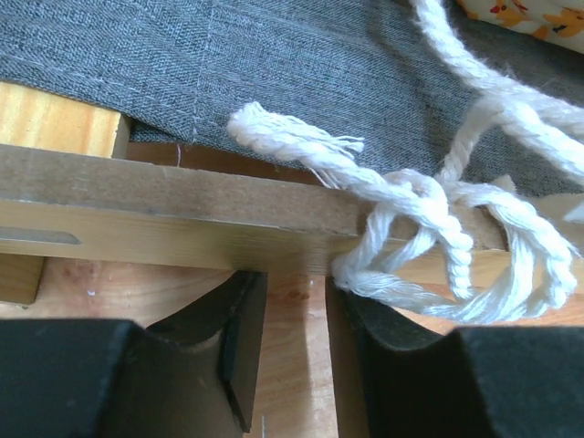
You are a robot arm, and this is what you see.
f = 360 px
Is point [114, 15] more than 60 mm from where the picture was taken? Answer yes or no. Yes
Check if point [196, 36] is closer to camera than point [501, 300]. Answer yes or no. No
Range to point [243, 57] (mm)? 138
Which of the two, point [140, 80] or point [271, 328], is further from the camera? point [271, 328]
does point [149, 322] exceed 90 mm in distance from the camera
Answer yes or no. Yes
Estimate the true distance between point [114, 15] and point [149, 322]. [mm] 113
